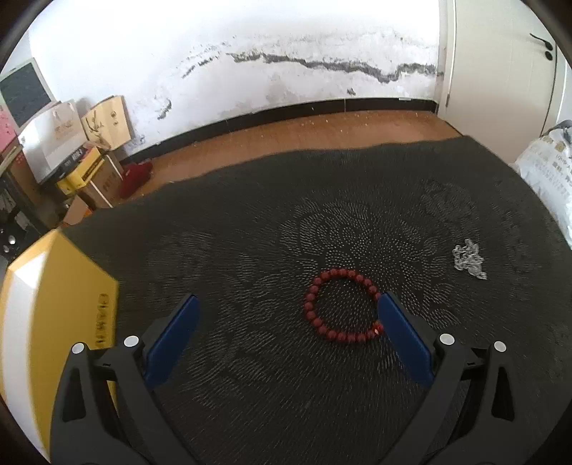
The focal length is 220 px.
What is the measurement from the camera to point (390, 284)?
0.549 ft

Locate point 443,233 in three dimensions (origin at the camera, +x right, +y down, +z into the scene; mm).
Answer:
(163, 2, 186)

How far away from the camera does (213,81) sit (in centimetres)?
102.4

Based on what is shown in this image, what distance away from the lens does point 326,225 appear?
0.213 m

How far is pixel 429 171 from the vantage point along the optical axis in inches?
9.59

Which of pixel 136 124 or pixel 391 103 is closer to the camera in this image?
pixel 136 124

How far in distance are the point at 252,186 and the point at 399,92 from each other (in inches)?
61.72

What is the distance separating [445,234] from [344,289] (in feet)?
0.418

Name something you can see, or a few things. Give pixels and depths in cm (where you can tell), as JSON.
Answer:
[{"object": "silver chain", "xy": [469, 258]}, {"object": "red bead bracelet", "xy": [342, 305]}, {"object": "yellow box", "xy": [54, 322]}, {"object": "dark patterned cloth", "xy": [250, 233], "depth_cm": 21.9}]

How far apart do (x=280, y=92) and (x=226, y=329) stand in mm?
1371

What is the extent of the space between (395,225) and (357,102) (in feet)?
4.632

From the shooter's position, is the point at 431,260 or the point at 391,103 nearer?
the point at 431,260

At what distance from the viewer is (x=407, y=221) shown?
0.202m

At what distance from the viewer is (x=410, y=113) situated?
126.4cm

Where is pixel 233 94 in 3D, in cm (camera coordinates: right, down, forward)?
(-32.4, -83.6, 112.2)

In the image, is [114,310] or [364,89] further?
[364,89]

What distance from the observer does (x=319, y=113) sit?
4.260 feet

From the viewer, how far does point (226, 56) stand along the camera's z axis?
0.919 metres
